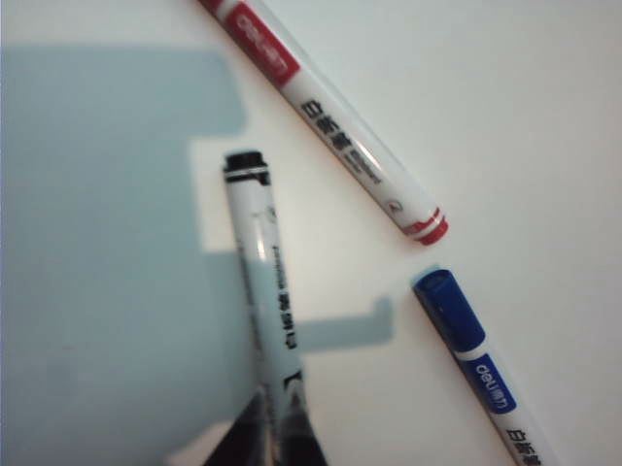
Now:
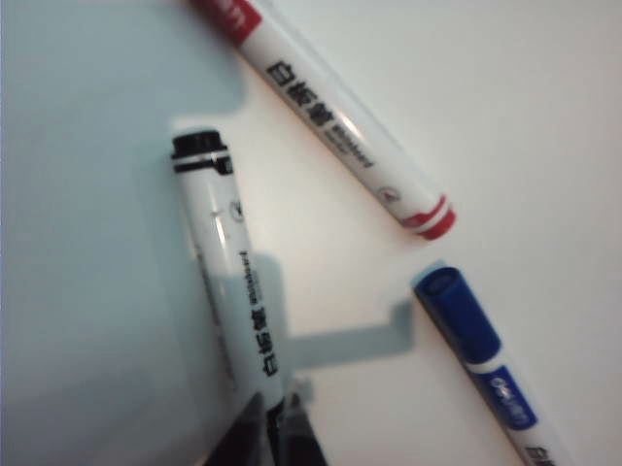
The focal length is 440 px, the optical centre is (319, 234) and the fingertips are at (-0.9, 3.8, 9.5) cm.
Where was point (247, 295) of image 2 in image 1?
[276, 282]
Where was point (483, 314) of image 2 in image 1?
[469, 308]
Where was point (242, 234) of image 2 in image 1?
[275, 232]
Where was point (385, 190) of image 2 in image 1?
[390, 203]
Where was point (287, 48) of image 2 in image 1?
[317, 89]
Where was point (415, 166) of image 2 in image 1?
[415, 183]
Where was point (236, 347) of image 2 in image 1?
[265, 324]
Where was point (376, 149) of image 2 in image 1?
[384, 169]
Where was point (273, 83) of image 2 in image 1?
[305, 115]
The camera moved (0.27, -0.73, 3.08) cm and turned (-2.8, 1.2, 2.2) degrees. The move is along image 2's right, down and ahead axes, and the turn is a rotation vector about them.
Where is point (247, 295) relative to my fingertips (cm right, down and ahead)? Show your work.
Match in image 1: (276, 282)
Lens distortion: small
Corrected for the turn = (276, 282) rotated by (2.8, -1.2, -2.2) degrees = (268, 262)
Disparity in y = 262 - 295 = -33 px
Pixels from centre = 262 - 234 = 28 px
Depth = (focal length * move down - pixels from centre * move ahead) / disparity = (440 * (-0.73) - 28 * 3.08) / (-33) = (-321.2 - 86.24) / (-33) = -407.44 / (-33) = 12.3 cm
Right of the camera = (x - centre x) * depth / focal length = (247 - 319) * 12.3 / 440 = -2.0 cm
Down from the camera = (y - centre y) * depth / focal length = (295 - 234) * 12.3 / 440 = 1.7 cm
Offset = (right, down, depth) - fingertips = (-2.0, 1.7, 12.3) - (-0.9, 3.8, 9.5) = (-1.1, -2.1, 2.8) cm
Between the fingers? no
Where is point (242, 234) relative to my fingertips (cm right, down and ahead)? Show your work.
Match in image 1: (275, 232)
Lens distortion: small
Corrected for the turn = (275, 232) rotated by (2.8, -1.2, -2.2) degrees = (265, 212)
Disparity in x = 265 - 242 = 23 px
Pixels from centre = 265 - 319 = -54 px
Depth = (focal length * move right - pixels from centre * move ahead) / disparity = (440 * 0.27 - (-54) * 3.08) / 23 = (118.8 - (-166.32)) / 23 = 285.12 / 23 = 12.4 cm
Right of the camera = (x - centre x) * depth / focal length = (242 - 319) * 12.4 / 440 = -2.2 cm
Down from the camera = (y - centre y) * depth / focal length = (234 - 234) * 12.4 / 440 = 0.0 cm
Offset = (right, down, depth) - fingertips = (-2.2, 0.0, 12.4) - (-0.9, 3.8, 9.5) = (-1.3, -3.8, 2.9) cm
Between the fingers? no
